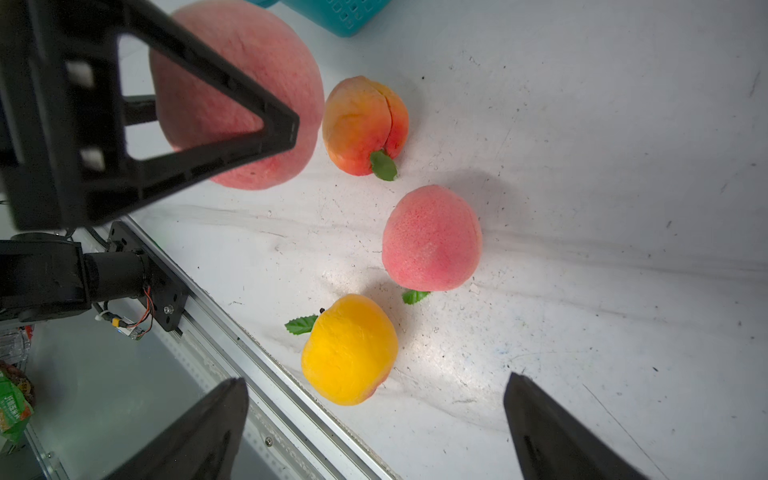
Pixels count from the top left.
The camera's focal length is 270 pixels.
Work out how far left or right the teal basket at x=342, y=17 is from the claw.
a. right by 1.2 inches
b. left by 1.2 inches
b. left by 1.2 inches
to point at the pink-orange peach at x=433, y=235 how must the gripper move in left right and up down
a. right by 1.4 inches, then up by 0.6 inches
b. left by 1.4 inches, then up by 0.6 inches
a. right by 1.4 inches, then up by 0.6 inches
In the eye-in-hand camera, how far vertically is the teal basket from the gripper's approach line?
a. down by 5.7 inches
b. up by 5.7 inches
b. up by 5.7 inches
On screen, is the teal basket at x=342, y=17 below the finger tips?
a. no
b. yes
a. no
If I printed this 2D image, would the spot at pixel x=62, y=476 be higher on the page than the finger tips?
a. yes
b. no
b. no
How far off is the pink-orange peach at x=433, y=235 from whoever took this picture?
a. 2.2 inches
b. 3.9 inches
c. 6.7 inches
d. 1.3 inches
c. 6.7 inches
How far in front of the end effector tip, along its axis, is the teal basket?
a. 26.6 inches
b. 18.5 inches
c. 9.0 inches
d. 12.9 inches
c. 9.0 inches
